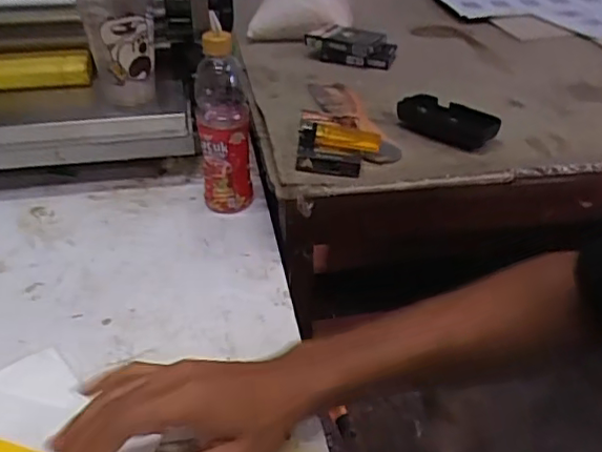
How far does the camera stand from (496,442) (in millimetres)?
1267

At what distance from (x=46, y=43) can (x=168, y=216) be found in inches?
11.74

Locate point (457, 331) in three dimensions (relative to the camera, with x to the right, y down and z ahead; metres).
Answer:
(0.110, 0.074, 0.437)

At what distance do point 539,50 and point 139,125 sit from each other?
57.9 cm

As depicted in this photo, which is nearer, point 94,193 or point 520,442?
point 94,193

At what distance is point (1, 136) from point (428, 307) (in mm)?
531

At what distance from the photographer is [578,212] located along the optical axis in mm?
687

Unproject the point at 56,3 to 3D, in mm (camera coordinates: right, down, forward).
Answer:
(-300, -273, 760)

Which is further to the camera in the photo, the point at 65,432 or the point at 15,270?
the point at 15,270

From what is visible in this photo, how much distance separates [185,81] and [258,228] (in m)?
0.260

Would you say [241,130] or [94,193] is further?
[94,193]

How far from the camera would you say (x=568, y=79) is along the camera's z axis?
2.723 feet

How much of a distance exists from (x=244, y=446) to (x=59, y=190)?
0.516 m

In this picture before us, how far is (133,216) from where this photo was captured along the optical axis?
71.7 cm

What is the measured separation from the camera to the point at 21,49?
0.801 m

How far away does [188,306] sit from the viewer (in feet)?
1.904

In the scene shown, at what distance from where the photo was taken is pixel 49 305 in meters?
0.582

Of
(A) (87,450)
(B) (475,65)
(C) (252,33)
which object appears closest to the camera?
(A) (87,450)

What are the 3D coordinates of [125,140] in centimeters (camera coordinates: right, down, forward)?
(-20.7, -10.1, 73.1)

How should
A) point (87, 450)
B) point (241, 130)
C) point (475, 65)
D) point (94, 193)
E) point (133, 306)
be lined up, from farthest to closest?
point (475, 65), point (94, 193), point (241, 130), point (133, 306), point (87, 450)

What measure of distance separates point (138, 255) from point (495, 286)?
1.220 feet

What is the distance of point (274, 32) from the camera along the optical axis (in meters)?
1.030

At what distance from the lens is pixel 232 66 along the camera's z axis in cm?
66.9
